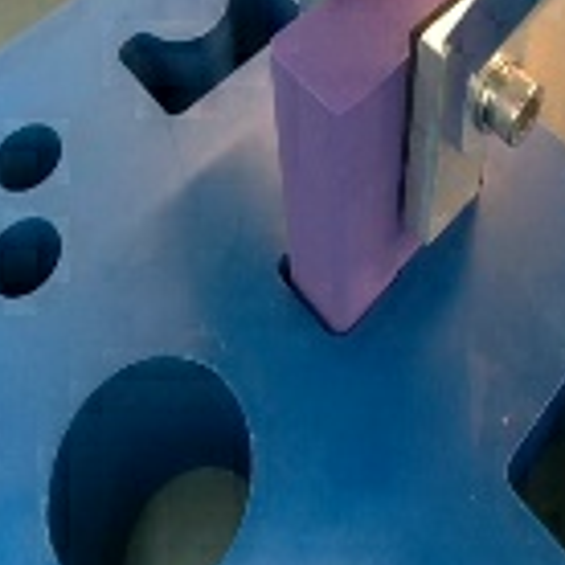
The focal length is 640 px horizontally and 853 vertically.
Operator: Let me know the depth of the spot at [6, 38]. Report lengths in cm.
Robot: approx. 28.5cm
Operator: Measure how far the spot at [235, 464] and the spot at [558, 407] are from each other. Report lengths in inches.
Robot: approx. 3.5in
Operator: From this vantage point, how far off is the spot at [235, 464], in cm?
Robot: approx. 18.5cm
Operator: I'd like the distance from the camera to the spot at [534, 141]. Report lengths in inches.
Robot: approx. 6.6in
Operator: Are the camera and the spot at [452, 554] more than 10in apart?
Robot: no
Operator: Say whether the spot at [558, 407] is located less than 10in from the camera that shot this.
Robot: yes
